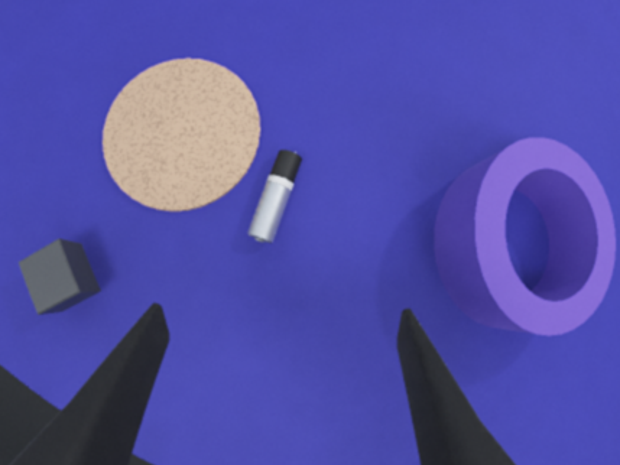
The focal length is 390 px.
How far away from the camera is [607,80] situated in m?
0.27

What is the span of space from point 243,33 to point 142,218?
0.13 meters

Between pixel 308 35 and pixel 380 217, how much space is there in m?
0.13

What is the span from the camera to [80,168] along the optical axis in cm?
20.2

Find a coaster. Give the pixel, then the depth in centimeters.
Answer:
(181, 135), 20.9 centimeters

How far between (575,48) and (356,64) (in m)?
0.23

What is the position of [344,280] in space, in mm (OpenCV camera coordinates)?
(19, 27, 216)

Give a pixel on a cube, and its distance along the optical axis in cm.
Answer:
(58, 276), 16.6 cm

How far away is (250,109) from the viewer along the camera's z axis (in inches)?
8.51

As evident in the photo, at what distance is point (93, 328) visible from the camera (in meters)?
0.19

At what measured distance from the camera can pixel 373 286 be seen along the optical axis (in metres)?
0.22

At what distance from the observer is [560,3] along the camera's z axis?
0.903ft

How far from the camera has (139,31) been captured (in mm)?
217

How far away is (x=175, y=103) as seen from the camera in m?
0.21

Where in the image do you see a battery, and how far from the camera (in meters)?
(275, 197), 0.202 meters

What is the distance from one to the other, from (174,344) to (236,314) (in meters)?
0.04

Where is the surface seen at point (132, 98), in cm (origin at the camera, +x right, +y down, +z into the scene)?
(-10.9, -7.9, 20.7)
